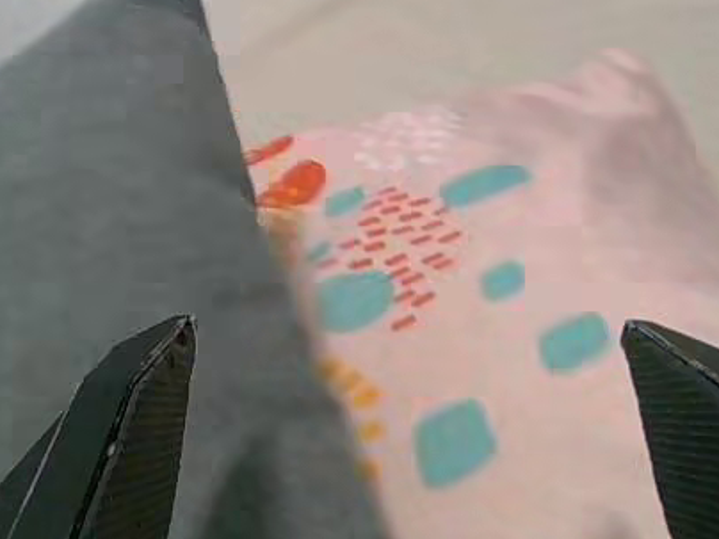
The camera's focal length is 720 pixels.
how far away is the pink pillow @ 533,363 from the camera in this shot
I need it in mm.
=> ~246 mm.
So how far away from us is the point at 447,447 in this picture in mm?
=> ~235 mm.
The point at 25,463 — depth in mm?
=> ~79 mm.
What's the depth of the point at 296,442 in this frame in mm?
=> ~142 mm.
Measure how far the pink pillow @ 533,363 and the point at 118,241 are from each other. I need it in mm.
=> ~147 mm.
